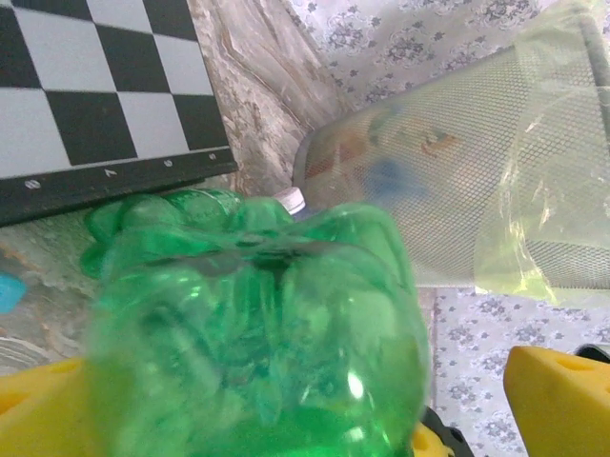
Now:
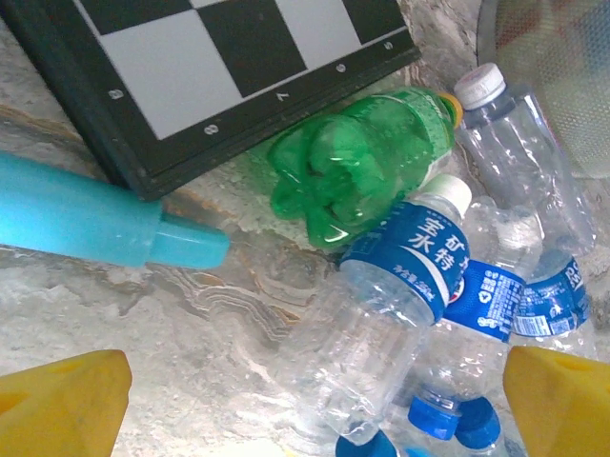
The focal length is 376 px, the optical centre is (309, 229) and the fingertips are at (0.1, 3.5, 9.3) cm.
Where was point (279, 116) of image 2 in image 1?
[103, 187]
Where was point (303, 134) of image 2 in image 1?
[122, 205]
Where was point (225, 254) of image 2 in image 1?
[17, 301]
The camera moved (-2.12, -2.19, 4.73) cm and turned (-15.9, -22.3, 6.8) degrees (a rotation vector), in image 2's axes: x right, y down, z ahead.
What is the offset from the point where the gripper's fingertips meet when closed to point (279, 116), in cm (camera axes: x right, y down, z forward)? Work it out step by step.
Match in image 1: (103, 187)
Lens distortion: small, but the point shifts too little to triangulate reliably
Estimated depth ≈ 16.9 cm
Right of the camera = (x - centre x) × depth / focal length = (279 - 309) × 16.9 / 376 = -1.3 cm
Down from the camera = (y - centre y) × depth / focal length = (116 - 229) × 16.9 / 376 = -5.1 cm
From the fingertips = (right, down, depth) - fingertips = (-1.3, -5.1, 16.9) - (0.1, 3.5, 9.3) = (-1.4, -8.6, 7.6) cm
Would the fingertips close on that exact spot? no
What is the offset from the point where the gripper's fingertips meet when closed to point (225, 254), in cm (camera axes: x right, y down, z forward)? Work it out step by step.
Match in image 1: (17, 301)
Lens distortion: small
Without the rotation = (17, 301) rotated by (15.9, 22.3, -6.8) degrees = (211, 211)
Shift in y = 211 - 254 = -43 px
Pixels from centre = 211 - 229 = -18 px
Depth = (focal length × move down - pixels from centre × move ahead) / shift = (376 × (-2.19) - (-18) × 4.73) / (-43) = (-823.44 - (-85.14)) / (-43) = -738.3 / (-43) = 17.2 cm
Right of the camera = (x - centre x) × depth / focal length = (225 - 309) × 17.2 / 376 = -3.8 cm
Down from the camera = (y - centre y) × depth / focal length = (254 - 229) × 17.2 / 376 = 1.1 cm
From the fingertips = (right, down, depth) - fingertips = (-3.8, 1.1, 17.2) - (0.1, 3.5, 9.3) = (-3.9, -2.4, 7.9) cm
Would the fingertips close on that exact spot? no
